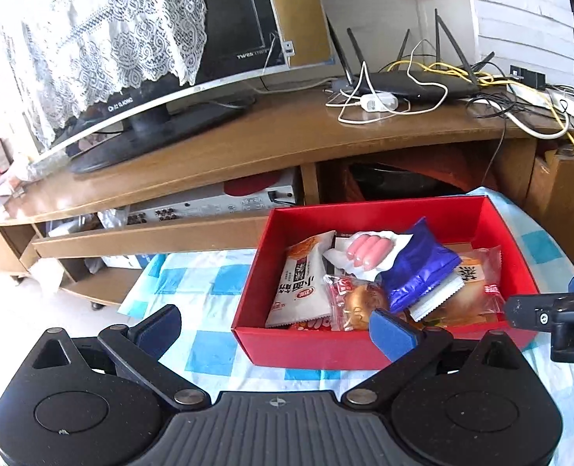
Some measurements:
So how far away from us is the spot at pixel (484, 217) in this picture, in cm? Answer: About 30.6 cm.
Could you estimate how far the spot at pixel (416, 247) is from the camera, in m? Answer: Somewhere near 0.266 m.
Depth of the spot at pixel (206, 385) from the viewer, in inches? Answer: It's roughly 10.3 in from the lens.
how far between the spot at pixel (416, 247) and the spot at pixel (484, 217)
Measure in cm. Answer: I'd say 13.3 cm.
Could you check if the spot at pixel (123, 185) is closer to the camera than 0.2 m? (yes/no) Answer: No.
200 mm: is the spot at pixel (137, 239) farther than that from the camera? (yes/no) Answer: Yes.
